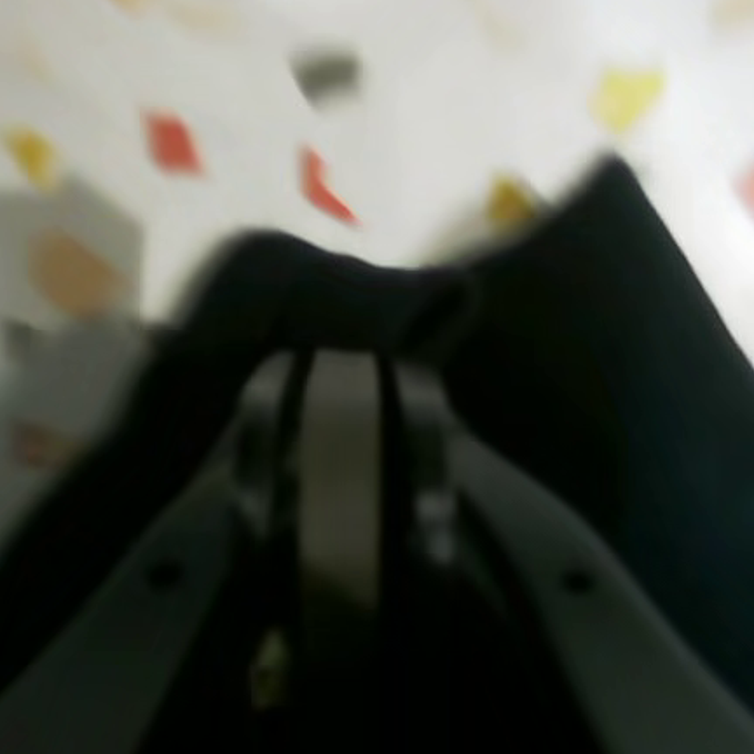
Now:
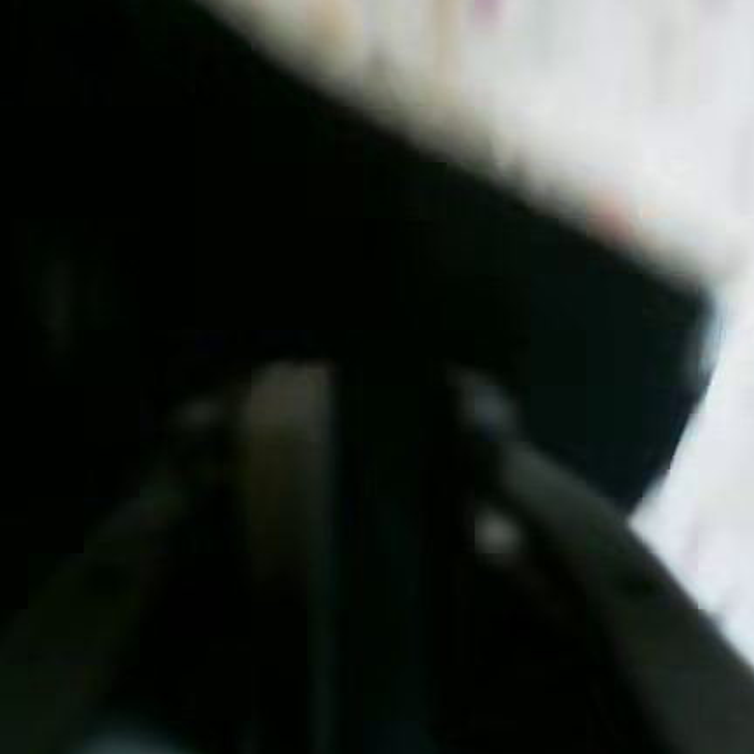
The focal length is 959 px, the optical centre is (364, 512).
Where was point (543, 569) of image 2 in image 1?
on the gripper
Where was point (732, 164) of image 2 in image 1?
out of view
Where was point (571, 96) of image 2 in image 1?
out of view
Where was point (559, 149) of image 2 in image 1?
out of view
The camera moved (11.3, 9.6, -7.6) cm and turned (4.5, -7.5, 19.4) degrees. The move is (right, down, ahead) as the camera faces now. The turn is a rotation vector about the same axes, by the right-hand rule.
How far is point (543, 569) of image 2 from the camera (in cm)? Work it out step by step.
Match in image 1: it moves with the camera, so can't triangulate
Estimated depth: about 8.6 cm
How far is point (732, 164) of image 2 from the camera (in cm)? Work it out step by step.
Match in image 1: out of view, so can't triangulate
Estimated depth: about 22.1 cm
